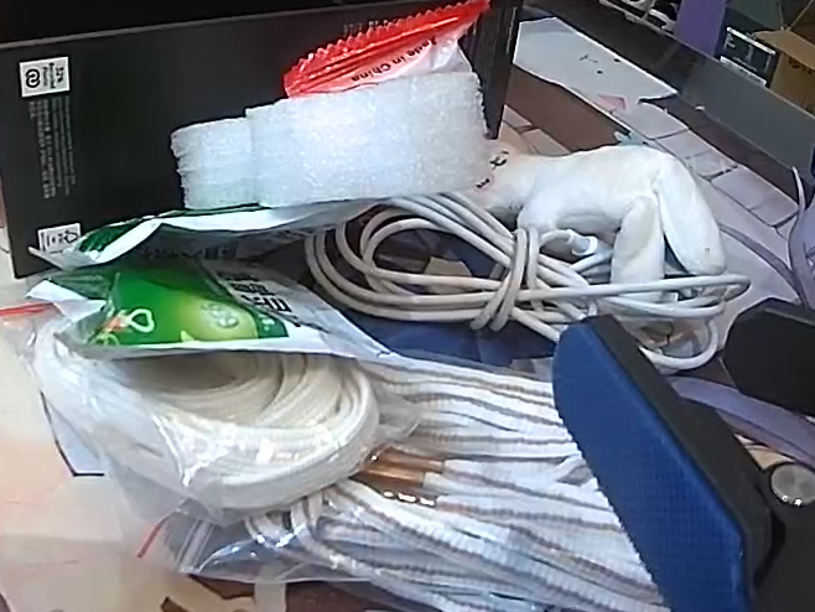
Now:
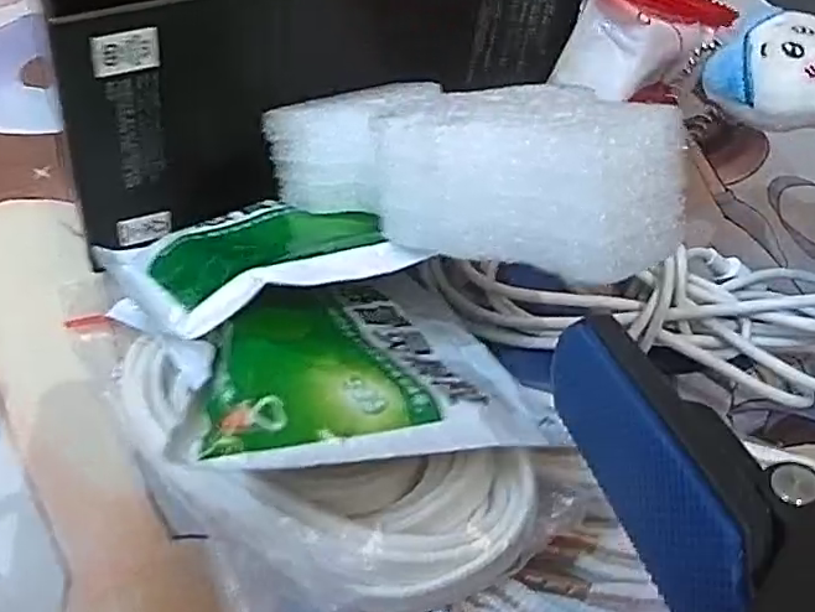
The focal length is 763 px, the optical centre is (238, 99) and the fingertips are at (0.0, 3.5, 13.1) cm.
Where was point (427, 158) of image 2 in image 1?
[286, 126]
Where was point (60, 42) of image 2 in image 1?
out of view
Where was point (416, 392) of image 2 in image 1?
[267, 318]
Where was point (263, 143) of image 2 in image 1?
[172, 160]
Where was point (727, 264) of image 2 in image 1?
[581, 243]
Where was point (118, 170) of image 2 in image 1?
[37, 182]
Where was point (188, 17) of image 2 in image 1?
[100, 54]
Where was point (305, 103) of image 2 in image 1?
[205, 123]
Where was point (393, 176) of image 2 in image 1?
[264, 152]
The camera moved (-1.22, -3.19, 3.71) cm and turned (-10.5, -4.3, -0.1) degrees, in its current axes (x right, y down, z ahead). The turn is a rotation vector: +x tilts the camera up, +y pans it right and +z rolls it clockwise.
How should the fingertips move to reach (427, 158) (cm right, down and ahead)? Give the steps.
In image 1: (286, 126)
Lens distortion: small
With the camera's turn undone = (286, 126) rotated by (10.5, 4.3, 0.1) degrees = (345, -15)
Parallax in y = -15 - 158 = -173 px
Pixels from centre = -15 - 99 = -114 px
Depth = (focal length · move down - pixels from centre · move ahead) / parallax = (763 · (-3.19) - (-114) · 3.71) / (-173) = (-2433.97 - (-422.94)) / (-173) = -2011.03 / (-173) = 11.6 cm
Right of the camera = (x - centre x) · depth / focal length = (427 - 238) · 11.6 / 763 = 2.9 cm
Down from the camera = (y - centre y) · depth / focal length = (158 - 99) · 11.6 / 763 = 0.9 cm
Offset = (right, down, depth) - fingertips = (2.9, 0.9, 11.6) - (0.0, 3.5, 13.1) = (2.9, -2.6, -1.5) cm
Between the fingers? no
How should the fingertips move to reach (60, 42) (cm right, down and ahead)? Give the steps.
In image 1: out of view, so can't triangulate
Depth ≈ 15.1 cm
Right of the camera = (x - centre x) · depth / focal length = (60 - 238) · 15.1 / 763 = -3.5 cm
Down from the camera = (y - centre y) · depth / focal length = (42 - 99) · 15.1 / 763 = -1.1 cm
Offset = (right, down, depth) - fingertips = (-3.5, -1.1, 15.1) - (0.0, 3.5, 13.1) = (-3.5, -4.6, 2.0) cm
Between the fingers? no
